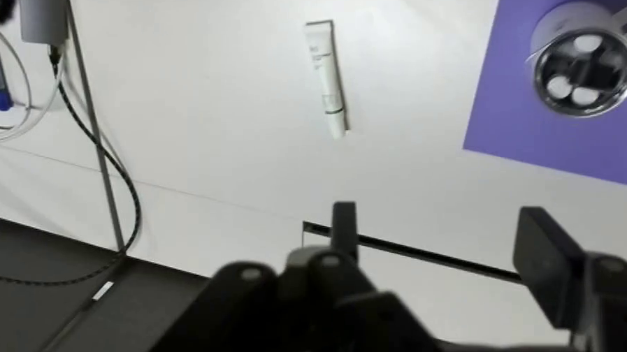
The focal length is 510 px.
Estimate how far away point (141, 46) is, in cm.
68.7
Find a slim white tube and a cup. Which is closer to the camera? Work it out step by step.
Slim white tube: at (326, 72), depth ≈ 61.3 cm
Cup: at (557, 27), depth ≈ 46.1 cm
Compare the depths: 46.1 < 61.3
Answer: cup
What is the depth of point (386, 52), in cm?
59.6
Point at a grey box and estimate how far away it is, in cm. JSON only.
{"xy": [42, 3], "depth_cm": 66.7}
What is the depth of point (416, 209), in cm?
70.1
